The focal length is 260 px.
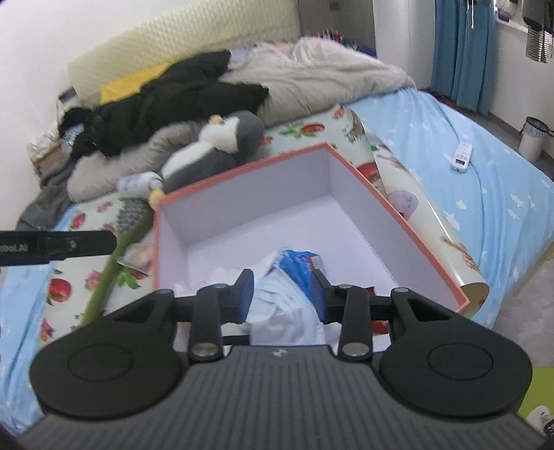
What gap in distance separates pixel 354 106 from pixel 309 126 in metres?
0.20

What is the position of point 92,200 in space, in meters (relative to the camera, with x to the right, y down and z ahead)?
(-0.610, -0.051, 0.672)

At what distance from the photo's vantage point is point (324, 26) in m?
1.74

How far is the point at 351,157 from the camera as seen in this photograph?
0.58 m

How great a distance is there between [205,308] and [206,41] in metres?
2.07

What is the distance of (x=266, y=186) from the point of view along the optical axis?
45.2cm

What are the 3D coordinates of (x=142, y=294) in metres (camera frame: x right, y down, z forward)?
(-0.259, 0.146, 0.419)

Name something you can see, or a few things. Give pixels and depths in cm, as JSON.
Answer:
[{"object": "white remote", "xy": [462, 155], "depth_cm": 50.4}]

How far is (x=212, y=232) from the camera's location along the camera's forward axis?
47.4cm

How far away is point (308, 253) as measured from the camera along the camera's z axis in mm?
347

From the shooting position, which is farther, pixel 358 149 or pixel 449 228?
pixel 358 149

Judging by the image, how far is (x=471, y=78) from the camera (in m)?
1.50

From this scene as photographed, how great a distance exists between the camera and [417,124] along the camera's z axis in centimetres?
64.0

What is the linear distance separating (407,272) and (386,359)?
280 millimetres

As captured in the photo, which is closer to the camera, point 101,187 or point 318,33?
point 101,187

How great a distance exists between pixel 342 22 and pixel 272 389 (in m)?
2.45

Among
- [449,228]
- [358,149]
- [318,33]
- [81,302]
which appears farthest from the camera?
[318,33]

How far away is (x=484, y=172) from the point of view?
0.46 m
